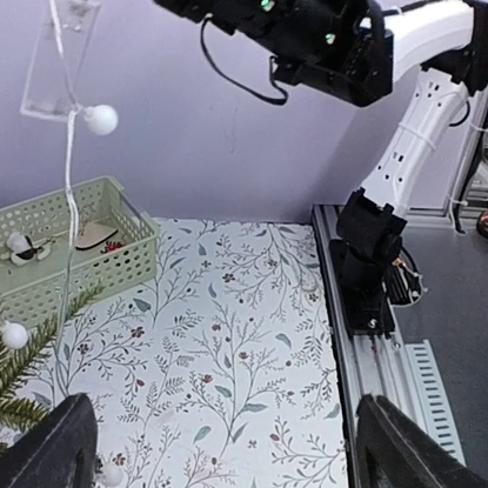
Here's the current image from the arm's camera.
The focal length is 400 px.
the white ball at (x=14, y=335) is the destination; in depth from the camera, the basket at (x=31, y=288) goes closer
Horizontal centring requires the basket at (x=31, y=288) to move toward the right.
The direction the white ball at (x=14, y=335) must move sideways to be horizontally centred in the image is right.
